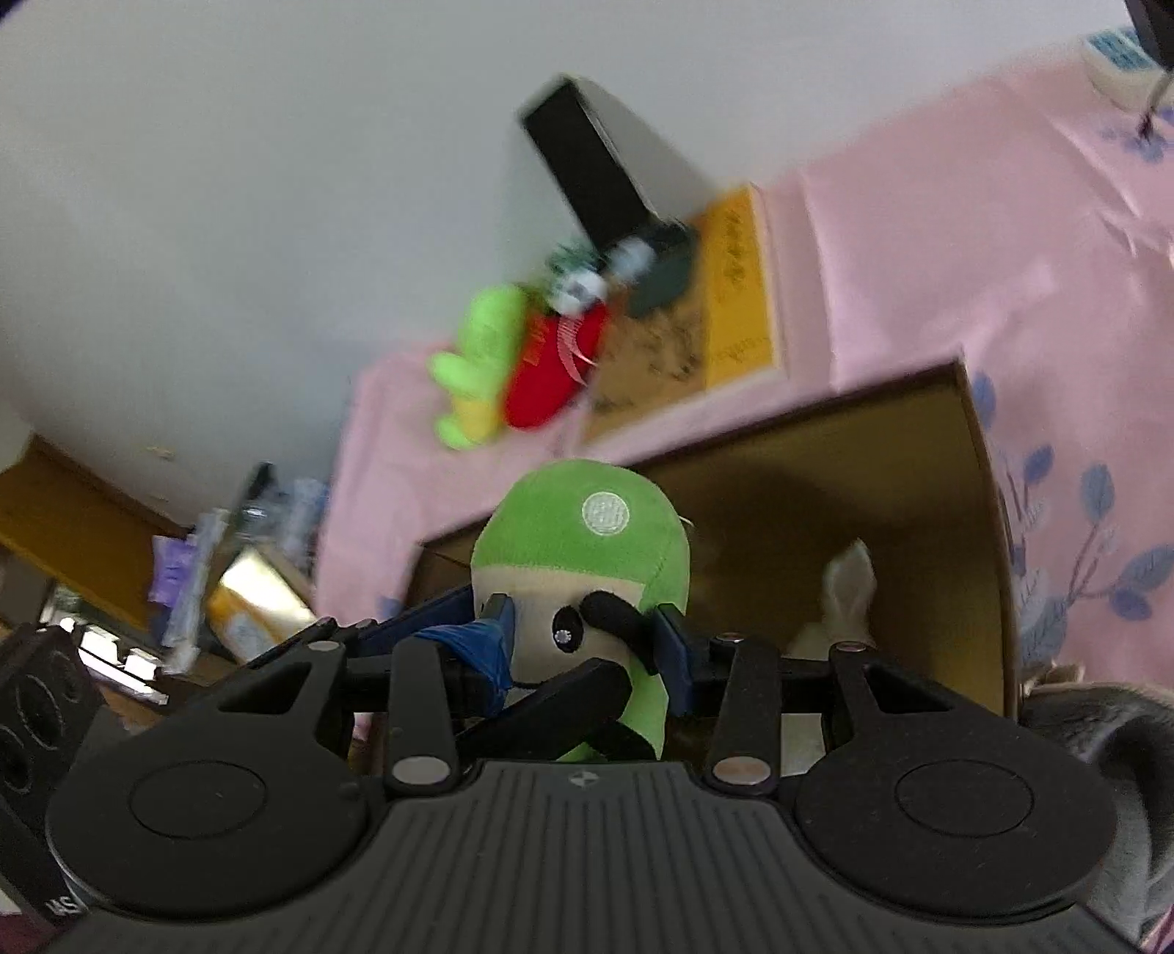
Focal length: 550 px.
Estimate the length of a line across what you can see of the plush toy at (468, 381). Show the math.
Real size ≈ 18.4 cm
Edge pixels: (452, 448), (492, 288)
Size in pixels = √((492 - 452)² + (448 - 288)²) = 165 px
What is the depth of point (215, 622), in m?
0.69
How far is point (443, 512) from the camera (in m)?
0.59
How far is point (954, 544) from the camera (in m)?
0.20
